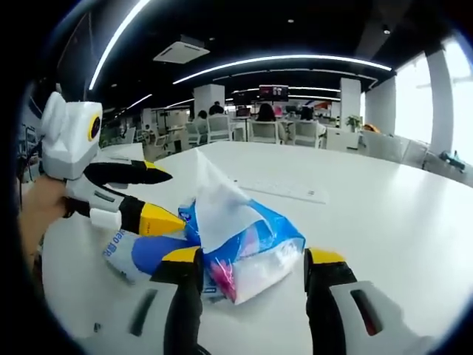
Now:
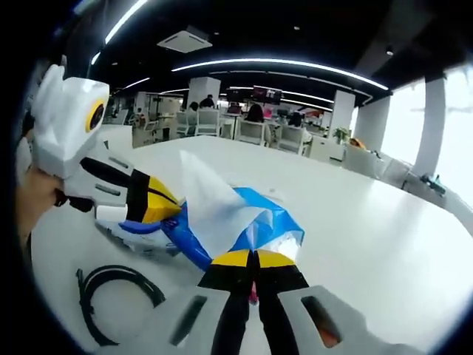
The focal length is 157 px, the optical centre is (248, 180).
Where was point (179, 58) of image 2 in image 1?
[179, 69]
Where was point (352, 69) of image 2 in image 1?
[352, 55]
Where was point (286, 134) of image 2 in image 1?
[300, 130]
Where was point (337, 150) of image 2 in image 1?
[352, 139]
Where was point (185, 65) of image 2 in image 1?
[185, 76]
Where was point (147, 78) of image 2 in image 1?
[149, 94]
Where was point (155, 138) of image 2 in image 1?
[168, 152]
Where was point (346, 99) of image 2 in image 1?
[352, 86]
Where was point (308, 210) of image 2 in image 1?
[355, 208]
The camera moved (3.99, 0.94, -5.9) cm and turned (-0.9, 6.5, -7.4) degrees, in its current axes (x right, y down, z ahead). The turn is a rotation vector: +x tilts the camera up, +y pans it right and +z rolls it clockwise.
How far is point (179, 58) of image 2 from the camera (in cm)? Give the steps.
In image 1: (179, 69)
Lens distortion: too large to triangulate
Depth by eye ≈ 297.4 cm
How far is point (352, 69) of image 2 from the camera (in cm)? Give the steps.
In image 1: (352, 55)
Lens distortion: too large to triangulate
Depth by eye ≈ 245.0 cm
